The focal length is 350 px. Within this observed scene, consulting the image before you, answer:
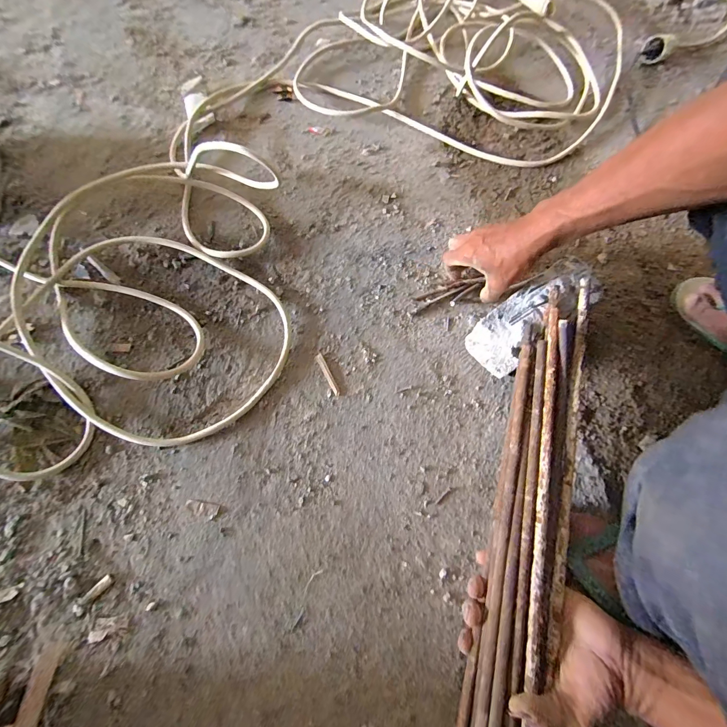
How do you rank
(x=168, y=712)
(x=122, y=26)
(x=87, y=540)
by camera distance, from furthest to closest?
(x=122, y=26) → (x=87, y=540) → (x=168, y=712)

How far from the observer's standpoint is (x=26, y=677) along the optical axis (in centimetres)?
33.0

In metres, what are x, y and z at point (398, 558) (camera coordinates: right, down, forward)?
(0.040, 0.223, 0.397)

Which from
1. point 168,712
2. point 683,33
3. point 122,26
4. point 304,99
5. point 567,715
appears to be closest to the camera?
point 567,715

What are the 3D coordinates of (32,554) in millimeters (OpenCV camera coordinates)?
(-359, 207, 376)

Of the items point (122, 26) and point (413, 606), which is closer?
point (413, 606)

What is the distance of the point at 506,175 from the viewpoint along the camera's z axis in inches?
24.13

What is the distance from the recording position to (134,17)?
2.339 ft

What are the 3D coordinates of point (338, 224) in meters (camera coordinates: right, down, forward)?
(-0.041, -0.224, 0.560)

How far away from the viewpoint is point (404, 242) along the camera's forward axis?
55.3 cm

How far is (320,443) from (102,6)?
1.016m

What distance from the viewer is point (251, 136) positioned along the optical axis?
61.1cm

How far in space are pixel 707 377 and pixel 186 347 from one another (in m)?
0.735

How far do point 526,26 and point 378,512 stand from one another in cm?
95.6

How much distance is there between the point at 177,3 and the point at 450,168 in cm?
70.3

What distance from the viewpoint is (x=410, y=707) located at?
1.156 ft

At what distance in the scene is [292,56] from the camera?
2.256 feet

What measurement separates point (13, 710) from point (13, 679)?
0.024 m

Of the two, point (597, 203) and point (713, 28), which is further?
point (713, 28)

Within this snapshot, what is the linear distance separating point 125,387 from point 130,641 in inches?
10.97

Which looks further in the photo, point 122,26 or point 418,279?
point 122,26

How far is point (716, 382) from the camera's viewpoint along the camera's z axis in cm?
49.5

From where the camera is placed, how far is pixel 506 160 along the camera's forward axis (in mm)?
619
